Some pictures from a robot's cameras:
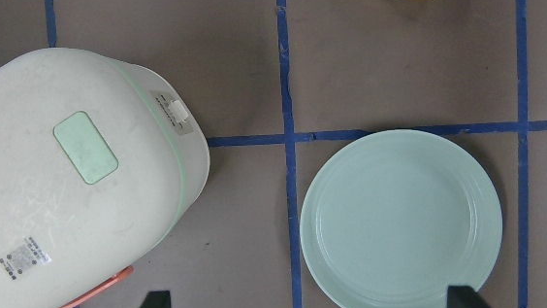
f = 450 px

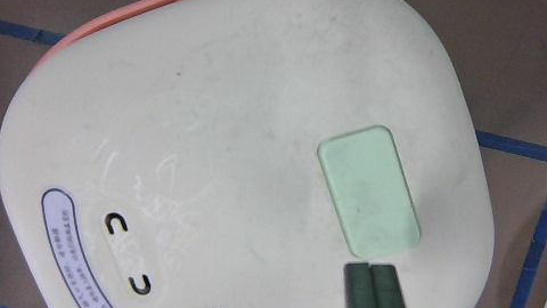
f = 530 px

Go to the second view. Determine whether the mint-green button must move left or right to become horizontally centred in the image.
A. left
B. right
A
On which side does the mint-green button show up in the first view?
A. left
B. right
A
